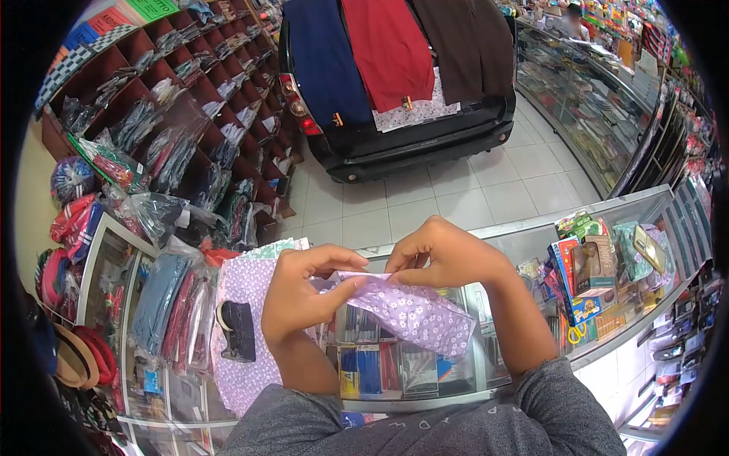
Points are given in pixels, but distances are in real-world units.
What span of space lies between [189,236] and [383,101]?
1218 mm

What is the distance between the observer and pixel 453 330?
0.316 metres

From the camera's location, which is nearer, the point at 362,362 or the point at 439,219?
the point at 439,219

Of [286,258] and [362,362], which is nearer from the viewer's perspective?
[286,258]

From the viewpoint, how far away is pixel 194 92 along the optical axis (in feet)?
3.207

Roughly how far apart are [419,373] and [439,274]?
17.87 inches

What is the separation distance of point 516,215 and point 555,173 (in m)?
0.711

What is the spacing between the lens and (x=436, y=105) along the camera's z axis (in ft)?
3.737

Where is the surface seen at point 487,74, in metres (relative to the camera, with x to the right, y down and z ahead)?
(0.640, -0.831, 0.986)

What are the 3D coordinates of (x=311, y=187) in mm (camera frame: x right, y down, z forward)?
(-611, -358, 2243)

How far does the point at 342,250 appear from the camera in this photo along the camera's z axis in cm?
24.2

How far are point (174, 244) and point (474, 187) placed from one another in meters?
2.032

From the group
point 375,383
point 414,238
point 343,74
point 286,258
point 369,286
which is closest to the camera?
point 286,258

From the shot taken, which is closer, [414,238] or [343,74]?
[414,238]

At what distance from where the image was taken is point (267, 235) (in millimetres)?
1802

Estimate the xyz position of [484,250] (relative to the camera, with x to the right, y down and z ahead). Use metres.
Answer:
(0.120, 0.029, 0.230)

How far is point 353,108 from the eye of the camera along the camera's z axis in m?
1.129

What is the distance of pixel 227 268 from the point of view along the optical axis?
0.592 metres

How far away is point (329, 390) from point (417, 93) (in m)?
1.241

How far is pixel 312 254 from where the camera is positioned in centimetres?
23.1

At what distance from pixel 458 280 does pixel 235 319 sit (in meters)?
0.524

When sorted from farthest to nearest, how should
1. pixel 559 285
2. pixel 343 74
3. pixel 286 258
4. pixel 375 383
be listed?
pixel 343 74 → pixel 375 383 → pixel 559 285 → pixel 286 258

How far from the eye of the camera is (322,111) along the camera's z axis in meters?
1.151
